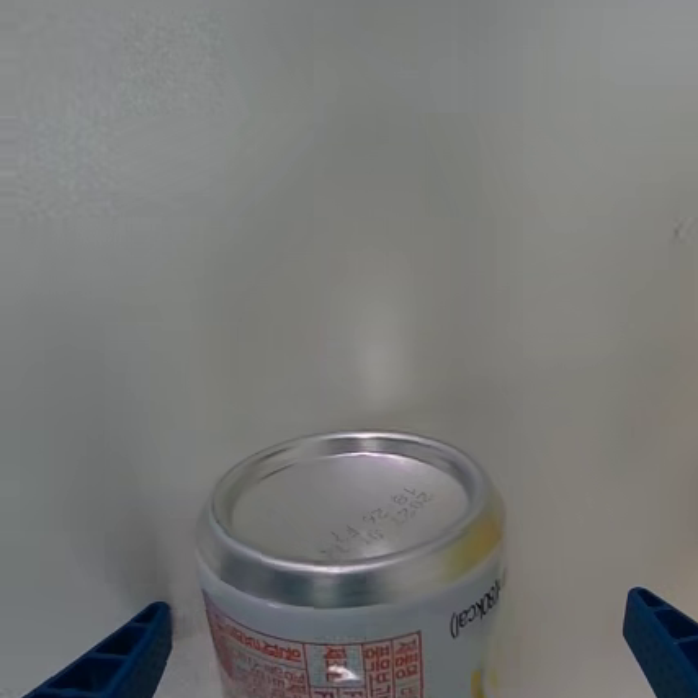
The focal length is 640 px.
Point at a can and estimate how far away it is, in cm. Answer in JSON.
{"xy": [352, 620], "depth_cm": 8.7}
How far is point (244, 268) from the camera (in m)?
0.115
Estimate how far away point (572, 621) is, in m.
0.168
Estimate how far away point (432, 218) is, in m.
0.119
